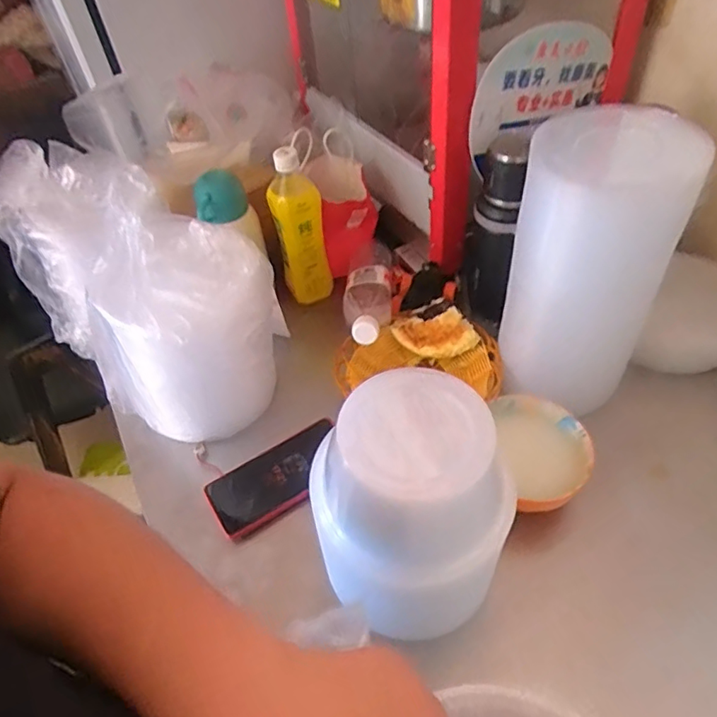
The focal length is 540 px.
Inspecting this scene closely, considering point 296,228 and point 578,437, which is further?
point 296,228

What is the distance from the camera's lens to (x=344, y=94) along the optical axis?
91.6 cm

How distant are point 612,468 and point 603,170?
32.7 cm

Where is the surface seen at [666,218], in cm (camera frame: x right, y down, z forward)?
(28.6, -13.0, 50.3)

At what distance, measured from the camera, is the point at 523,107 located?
68.0 cm

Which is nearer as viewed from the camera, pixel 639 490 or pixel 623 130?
pixel 623 130

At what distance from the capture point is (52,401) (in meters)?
1.30

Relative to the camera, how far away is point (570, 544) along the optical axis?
2.008 ft

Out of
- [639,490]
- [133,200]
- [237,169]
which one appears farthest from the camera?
[237,169]

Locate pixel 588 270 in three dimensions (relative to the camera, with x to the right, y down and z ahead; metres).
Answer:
(0.236, -0.090, 0.556)

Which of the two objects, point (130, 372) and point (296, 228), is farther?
point (296, 228)

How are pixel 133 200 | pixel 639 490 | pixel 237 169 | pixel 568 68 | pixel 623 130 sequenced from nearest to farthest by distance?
pixel 623 130, pixel 133 200, pixel 639 490, pixel 568 68, pixel 237 169

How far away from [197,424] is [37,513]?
0.36 m

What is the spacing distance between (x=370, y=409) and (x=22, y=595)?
23.6 centimetres

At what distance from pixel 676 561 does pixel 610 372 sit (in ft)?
0.69

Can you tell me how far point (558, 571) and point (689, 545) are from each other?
0.446 ft

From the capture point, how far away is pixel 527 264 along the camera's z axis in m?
0.58

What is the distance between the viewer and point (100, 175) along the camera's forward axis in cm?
51.9

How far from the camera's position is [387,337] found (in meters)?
0.72

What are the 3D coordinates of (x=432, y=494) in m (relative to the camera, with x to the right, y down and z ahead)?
(0.049, 0.090, 0.359)

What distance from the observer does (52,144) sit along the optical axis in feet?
2.36

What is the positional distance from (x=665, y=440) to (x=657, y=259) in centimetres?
22.2

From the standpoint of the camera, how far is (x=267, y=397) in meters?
0.70
